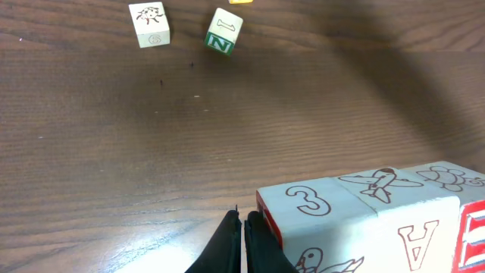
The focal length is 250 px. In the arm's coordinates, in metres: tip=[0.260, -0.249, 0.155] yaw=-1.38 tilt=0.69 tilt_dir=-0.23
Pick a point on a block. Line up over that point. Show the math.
Block: pixel (148, 16)
Spot straight below the gripper: (191, 194)
Offset right in the picture ~ -0.051 m
Offset up in the picture ~ 0.165 m
Picture right, in the arm's axes = (cos(yaw), sin(yaw)) = (cos(-1.38), sin(-1.38)) = (0.190, -0.982)
Picture up, in the arm's axes = (-sin(yaw), cos(yaw)) = (0.982, 0.190)
Move = offset right * picture right + offset up * picture up = -0.051 * (0.190, -0.982) + 0.165 * (0.982, 0.190) = (0.152, 0.081) m
Target = tip + move = (0.260, -0.249) + (0.152, 0.081) = (0.412, -0.168) m
Length of the move = sqrt(0.152**2 + 0.081**2) = 0.172 m
Lined up before the move (within 0.02 m)? 0.172 >= 0.02, so no
